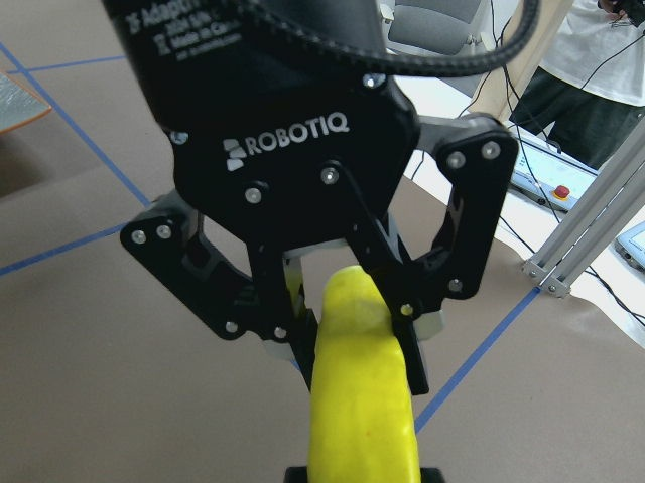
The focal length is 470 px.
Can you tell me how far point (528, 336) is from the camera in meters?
0.597

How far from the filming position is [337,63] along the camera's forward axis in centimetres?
12.1

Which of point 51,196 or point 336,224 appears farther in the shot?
point 51,196

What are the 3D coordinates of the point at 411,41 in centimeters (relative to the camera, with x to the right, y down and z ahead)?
(44.9, -100.2, 234.5)

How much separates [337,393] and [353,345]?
0.84 inches

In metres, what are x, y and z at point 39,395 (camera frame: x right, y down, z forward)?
(-0.250, 0.138, 0.409)

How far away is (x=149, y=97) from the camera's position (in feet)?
0.422

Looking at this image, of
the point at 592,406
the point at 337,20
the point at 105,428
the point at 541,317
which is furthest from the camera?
the point at 541,317

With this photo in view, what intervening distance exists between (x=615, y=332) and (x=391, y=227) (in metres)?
0.630

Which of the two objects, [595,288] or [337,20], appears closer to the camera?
[337,20]

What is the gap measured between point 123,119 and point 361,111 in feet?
2.291

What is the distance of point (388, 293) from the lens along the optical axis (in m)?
0.165

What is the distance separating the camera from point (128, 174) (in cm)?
64.1

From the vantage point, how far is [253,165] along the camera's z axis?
0.139 metres

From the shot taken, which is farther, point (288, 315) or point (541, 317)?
point (541, 317)

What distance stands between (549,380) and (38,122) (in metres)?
0.775

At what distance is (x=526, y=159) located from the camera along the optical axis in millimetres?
1108

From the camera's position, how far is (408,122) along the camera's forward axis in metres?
0.132

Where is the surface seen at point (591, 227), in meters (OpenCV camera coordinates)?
(0.344, -0.015, 0.595)

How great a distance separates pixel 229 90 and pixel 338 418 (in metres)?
0.103

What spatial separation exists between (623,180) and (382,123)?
1.762 ft

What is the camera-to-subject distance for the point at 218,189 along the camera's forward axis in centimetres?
14.3

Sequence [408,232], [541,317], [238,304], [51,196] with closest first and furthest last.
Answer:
[238,304] → [51,196] → [541,317] → [408,232]
